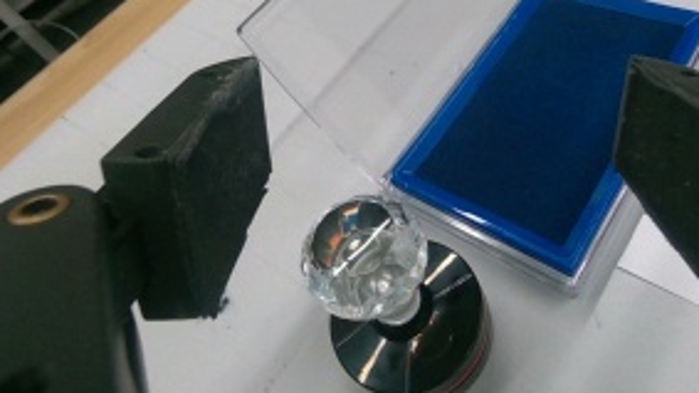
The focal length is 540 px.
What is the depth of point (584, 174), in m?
0.20
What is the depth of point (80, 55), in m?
0.41
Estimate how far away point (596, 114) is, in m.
0.22
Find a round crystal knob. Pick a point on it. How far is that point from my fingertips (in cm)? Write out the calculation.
Where the fingertips would meet: at (439, 105), depth ≈ 10.8 cm
Round crystal knob: at (366, 245), depth ≈ 14.0 cm
Ahead = object depth - fingertip depth = 14.0 - 10.8 = 3.2 cm
Right of the fingertips ≈ -1.7 cm
Down from the fingertips ≈ 3.5 cm
Straight-line distance = √(ahead² + right² + down²) = √(3.2² + (-1.7)² + 3.5²) = 5.0 cm
